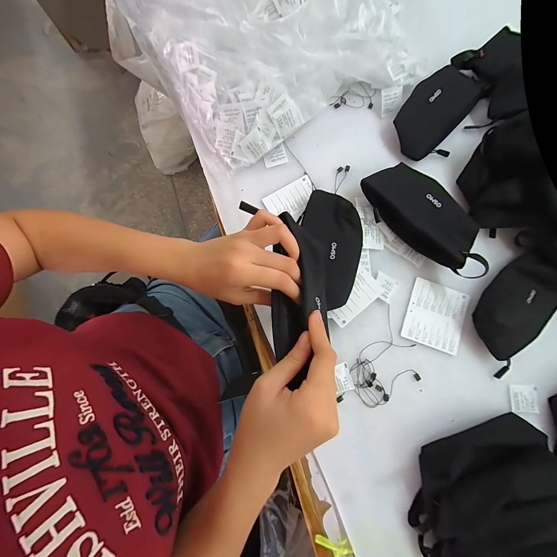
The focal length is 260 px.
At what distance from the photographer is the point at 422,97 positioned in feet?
1.477

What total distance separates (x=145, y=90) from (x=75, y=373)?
1.298 meters

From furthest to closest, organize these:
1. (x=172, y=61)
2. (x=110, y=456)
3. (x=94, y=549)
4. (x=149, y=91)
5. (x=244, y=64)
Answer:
(x=149, y=91), (x=172, y=61), (x=244, y=64), (x=110, y=456), (x=94, y=549)

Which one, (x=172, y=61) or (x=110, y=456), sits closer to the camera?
(x=110, y=456)

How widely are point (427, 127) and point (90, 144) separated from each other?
1529 millimetres

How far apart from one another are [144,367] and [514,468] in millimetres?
471

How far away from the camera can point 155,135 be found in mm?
1123

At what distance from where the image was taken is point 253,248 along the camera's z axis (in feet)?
0.798

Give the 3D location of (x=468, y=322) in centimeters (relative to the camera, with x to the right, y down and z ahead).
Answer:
(30.2, 6.9, 41.6)

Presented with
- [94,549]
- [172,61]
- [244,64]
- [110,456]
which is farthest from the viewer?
[172,61]

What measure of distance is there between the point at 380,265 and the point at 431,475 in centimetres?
30.0

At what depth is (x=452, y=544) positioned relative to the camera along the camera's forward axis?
1.094 ft

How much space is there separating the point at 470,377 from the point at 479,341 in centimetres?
5.7

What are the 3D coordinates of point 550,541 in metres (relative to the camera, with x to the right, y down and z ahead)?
(0.313, 0.302, 0.300)

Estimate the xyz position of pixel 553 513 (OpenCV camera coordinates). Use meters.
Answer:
(0.328, 0.280, 0.312)

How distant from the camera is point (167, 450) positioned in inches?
9.89

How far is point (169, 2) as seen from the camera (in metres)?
0.426

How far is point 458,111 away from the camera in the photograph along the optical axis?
458 mm

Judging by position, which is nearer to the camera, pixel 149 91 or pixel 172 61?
pixel 172 61

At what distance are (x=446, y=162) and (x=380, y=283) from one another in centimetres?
25.9

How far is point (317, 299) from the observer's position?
294mm

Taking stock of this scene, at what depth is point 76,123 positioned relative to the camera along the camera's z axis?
4.903 feet

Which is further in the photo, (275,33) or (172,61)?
(172,61)
